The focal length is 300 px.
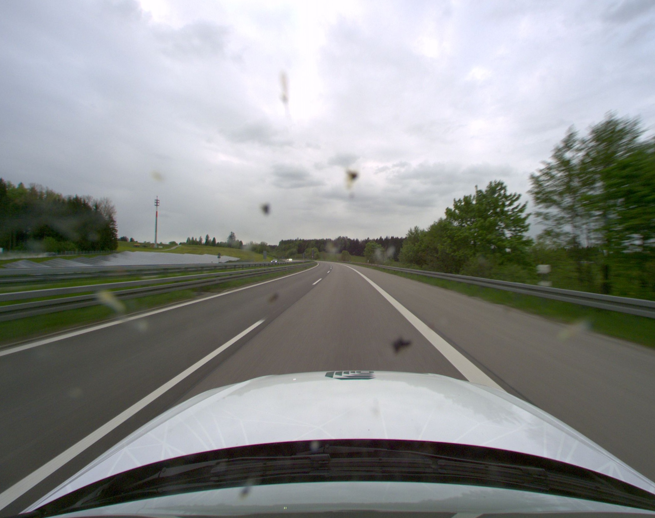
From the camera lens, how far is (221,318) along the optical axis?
8404mm

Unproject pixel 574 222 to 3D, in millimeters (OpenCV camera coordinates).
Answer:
(17762, -2525, 20317)

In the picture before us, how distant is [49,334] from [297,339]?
553 centimetres

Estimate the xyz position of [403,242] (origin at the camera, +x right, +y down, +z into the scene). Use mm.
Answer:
(14517, -3118, 55679)

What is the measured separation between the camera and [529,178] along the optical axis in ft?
59.1

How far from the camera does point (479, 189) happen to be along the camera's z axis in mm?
30315

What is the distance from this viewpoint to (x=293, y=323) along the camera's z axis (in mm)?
7257

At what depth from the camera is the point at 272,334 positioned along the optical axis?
630 cm

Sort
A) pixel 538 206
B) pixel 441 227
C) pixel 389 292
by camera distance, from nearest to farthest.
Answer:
pixel 389 292 → pixel 538 206 → pixel 441 227

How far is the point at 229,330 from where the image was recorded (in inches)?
268

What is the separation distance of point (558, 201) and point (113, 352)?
72.9 ft

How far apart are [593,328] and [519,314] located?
1.98 m

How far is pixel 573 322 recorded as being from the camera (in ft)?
21.5

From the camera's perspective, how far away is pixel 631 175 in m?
12.8

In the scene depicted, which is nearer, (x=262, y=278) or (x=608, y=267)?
(x=608, y=267)

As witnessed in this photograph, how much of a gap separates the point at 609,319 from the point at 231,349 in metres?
7.87

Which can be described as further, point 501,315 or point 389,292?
point 389,292

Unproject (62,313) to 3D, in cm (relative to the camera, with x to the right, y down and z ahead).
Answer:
(-625, 128, 747)

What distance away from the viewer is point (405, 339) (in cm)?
558

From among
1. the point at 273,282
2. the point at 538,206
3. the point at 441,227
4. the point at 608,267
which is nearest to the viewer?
the point at 608,267

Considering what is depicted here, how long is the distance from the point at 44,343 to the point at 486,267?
26246 millimetres

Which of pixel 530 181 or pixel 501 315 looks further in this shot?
pixel 530 181

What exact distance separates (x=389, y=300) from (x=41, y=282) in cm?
1123
